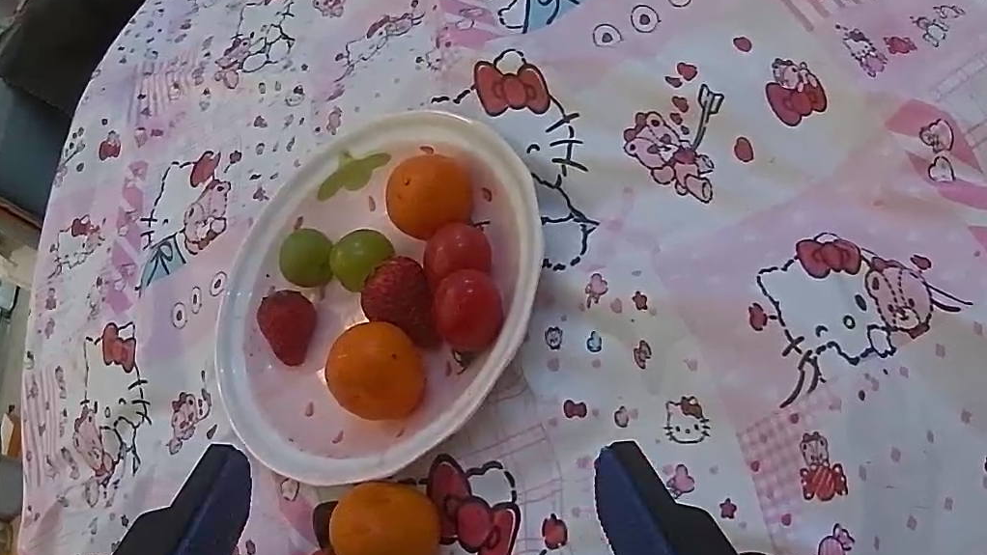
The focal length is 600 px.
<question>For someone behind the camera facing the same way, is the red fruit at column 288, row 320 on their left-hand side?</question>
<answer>Yes.</answer>
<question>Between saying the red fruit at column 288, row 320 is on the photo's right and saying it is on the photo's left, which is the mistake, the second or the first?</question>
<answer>The first.</answer>
